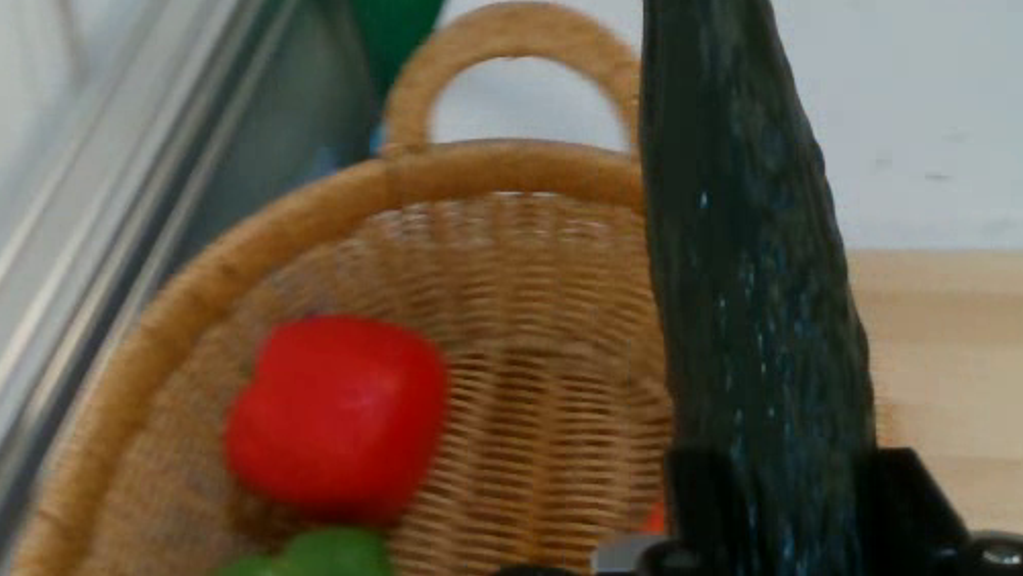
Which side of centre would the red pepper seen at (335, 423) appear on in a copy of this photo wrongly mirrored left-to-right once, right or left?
Right
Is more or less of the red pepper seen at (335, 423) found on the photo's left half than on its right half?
More
